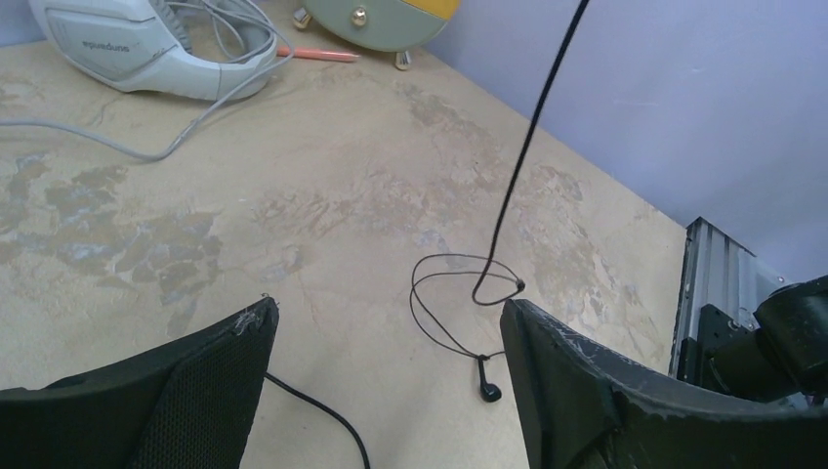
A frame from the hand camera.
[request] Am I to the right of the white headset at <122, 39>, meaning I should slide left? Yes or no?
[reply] Yes.
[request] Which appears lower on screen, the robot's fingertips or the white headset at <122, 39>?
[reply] The robot's fingertips.
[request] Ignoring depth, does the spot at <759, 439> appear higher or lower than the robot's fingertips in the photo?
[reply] Lower.
